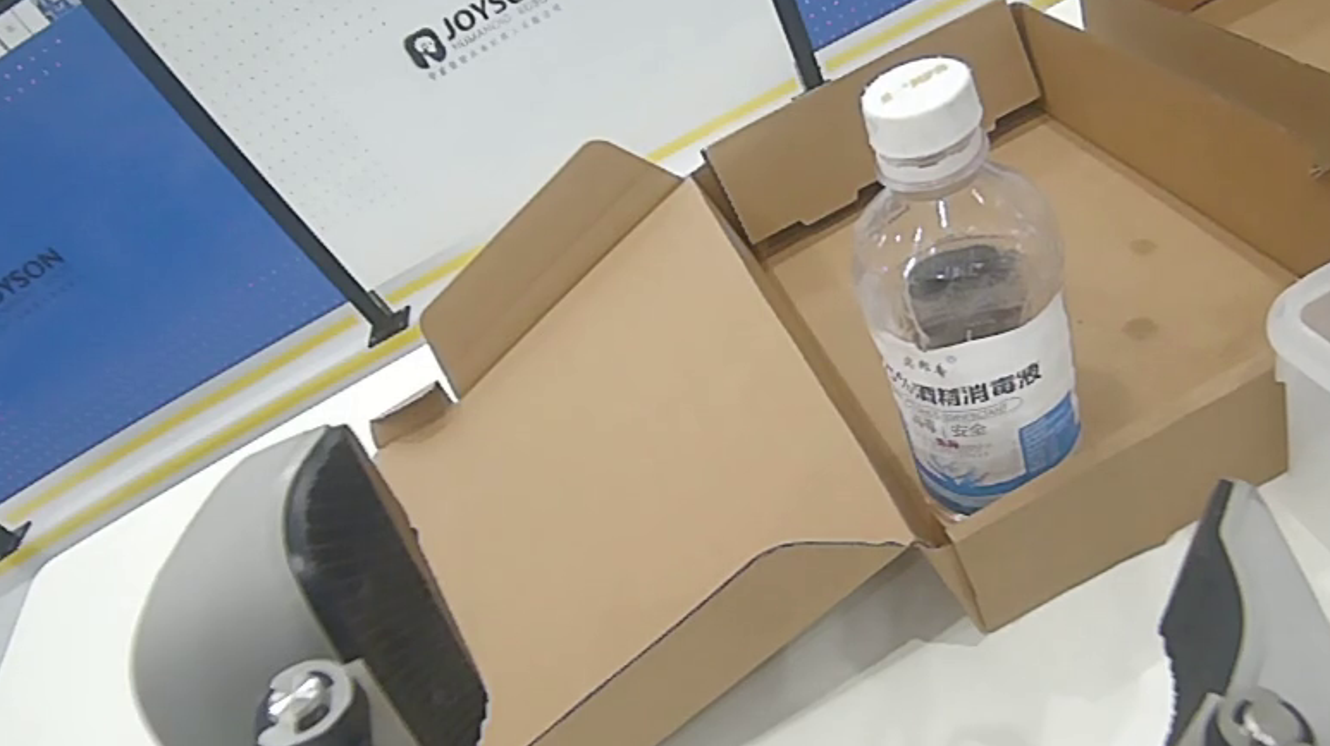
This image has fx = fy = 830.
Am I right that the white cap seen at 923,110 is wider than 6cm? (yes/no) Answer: No.
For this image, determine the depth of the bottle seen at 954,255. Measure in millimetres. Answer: I'd estimate 235mm.
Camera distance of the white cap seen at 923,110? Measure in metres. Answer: Somewhere near 0.210m.
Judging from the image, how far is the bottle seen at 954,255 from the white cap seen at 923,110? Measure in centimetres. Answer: The distance is about 4.2cm.
